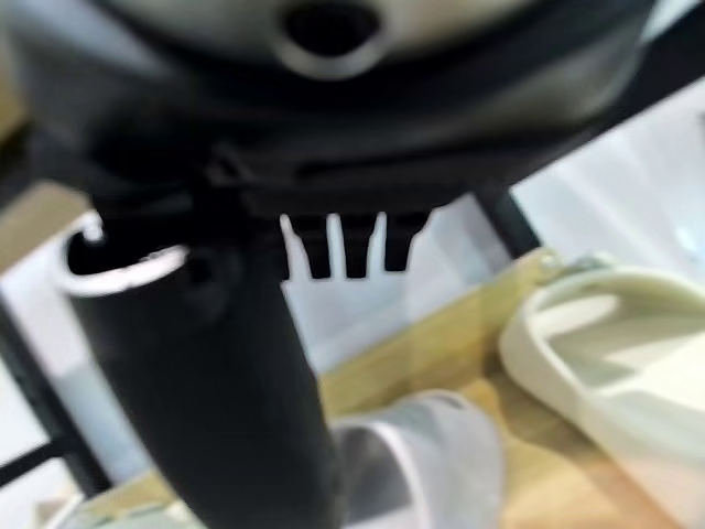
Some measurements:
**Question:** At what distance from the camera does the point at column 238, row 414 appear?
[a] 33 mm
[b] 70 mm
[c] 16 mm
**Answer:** b

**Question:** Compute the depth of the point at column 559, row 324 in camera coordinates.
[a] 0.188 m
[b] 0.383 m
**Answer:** a

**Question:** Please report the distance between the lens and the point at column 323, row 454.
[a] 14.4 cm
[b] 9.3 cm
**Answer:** b

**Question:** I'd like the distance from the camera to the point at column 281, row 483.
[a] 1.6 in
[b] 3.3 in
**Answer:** b

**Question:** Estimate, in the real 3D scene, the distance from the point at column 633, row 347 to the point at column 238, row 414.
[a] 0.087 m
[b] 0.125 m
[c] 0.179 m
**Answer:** c

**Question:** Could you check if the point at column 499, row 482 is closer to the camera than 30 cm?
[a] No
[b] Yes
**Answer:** b

